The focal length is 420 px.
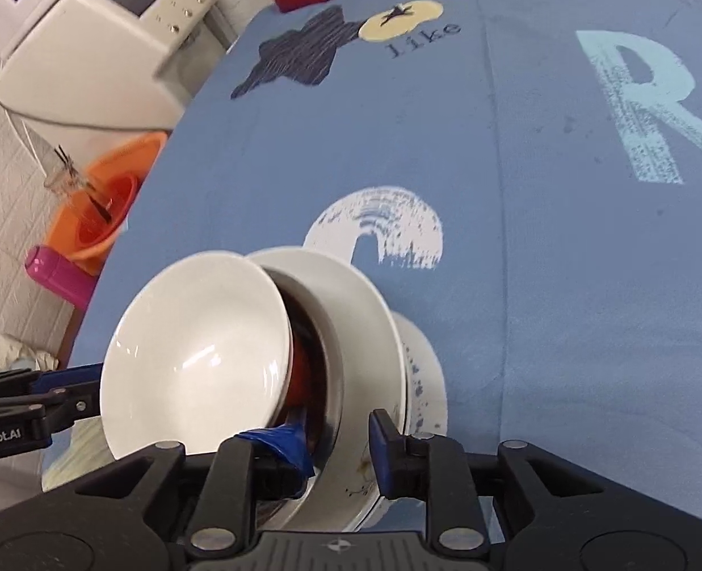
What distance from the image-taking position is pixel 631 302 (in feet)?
0.635

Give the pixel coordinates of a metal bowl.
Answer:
(333,380)

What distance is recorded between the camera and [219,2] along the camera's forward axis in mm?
698

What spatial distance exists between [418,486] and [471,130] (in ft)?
0.914

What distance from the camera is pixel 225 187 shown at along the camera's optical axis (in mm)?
395

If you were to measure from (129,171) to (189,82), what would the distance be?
245 mm

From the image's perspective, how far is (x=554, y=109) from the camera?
0.913 ft

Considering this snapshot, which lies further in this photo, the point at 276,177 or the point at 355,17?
the point at 355,17

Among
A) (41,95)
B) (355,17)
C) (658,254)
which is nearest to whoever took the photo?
(658,254)

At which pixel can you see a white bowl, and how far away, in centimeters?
(200, 353), 17.9 centimeters

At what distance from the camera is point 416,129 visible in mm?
323

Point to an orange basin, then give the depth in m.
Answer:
(97,205), 0.731 m

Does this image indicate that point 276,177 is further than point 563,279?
Yes

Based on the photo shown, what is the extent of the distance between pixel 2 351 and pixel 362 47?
0.874 m

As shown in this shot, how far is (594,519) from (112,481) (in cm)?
8.9

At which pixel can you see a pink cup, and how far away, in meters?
[57,279], 0.587 meters

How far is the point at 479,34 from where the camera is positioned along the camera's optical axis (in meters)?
0.364

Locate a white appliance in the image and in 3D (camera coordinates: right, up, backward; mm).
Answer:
(103, 39), at (-407, 420, -529)

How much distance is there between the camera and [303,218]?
32.5cm

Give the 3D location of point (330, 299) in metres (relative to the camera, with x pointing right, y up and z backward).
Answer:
(-0.009, -0.006, -0.194)

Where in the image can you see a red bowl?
[301,374]

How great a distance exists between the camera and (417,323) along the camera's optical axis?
242mm

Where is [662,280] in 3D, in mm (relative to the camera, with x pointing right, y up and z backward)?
(175, 6, -190)
